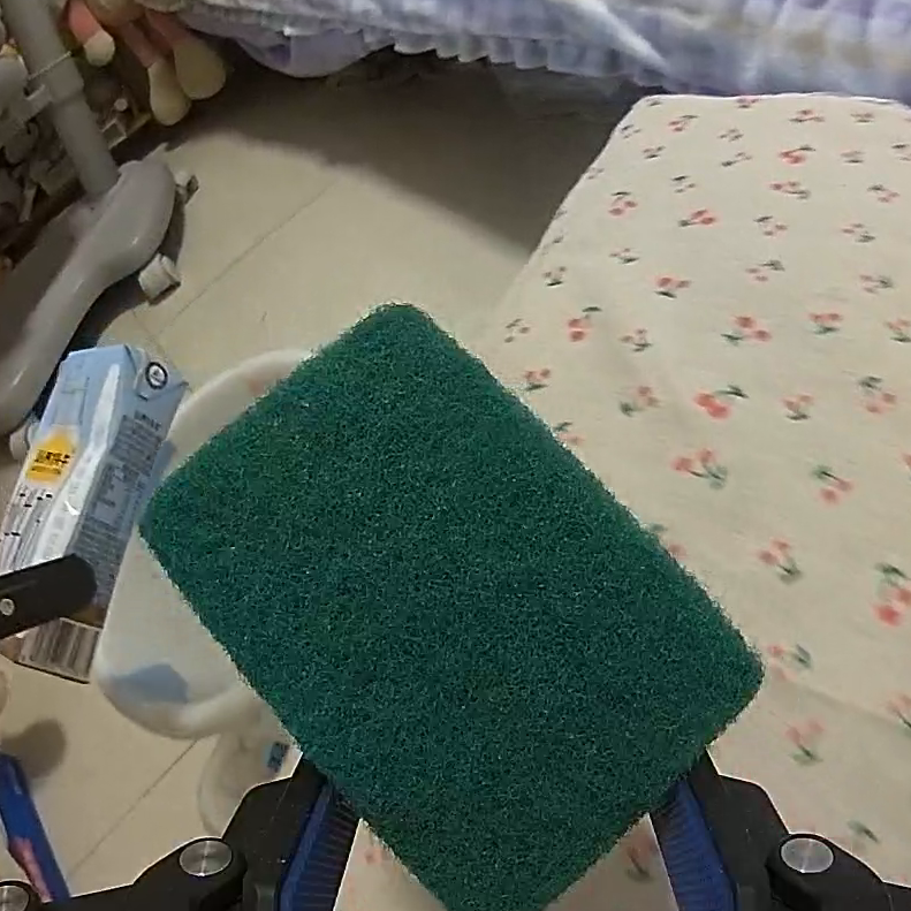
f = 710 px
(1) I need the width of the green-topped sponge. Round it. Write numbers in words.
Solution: five centimetres
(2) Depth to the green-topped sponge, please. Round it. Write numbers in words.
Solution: nine centimetres
